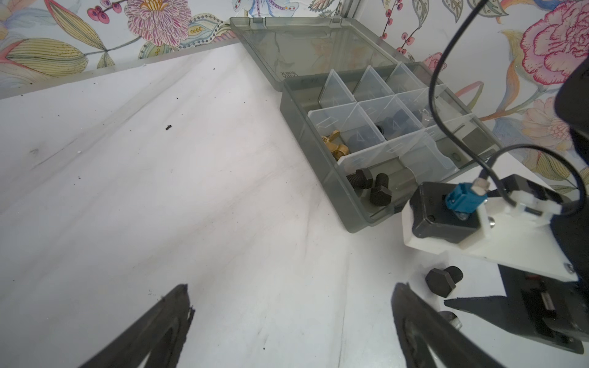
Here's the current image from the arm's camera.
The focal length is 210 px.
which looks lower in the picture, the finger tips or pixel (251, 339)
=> Pixel (251, 339).
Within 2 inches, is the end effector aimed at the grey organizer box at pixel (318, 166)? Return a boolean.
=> True
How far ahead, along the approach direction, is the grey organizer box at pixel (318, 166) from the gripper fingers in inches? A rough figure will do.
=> 7 inches.
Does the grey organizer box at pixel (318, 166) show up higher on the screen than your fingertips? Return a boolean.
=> True.
